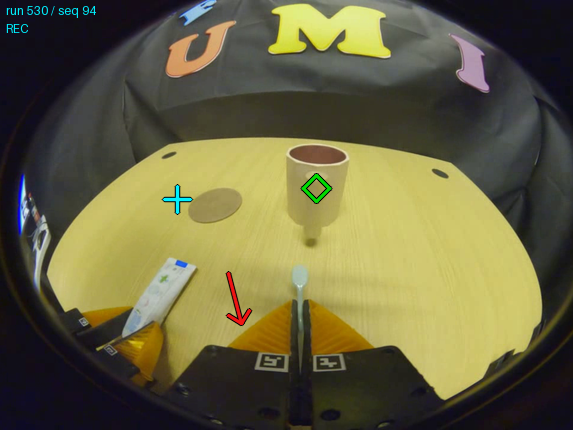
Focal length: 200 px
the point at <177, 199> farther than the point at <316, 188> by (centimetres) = 14.3
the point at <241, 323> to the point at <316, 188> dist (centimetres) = 16.9
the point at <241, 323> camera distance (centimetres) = 15.9
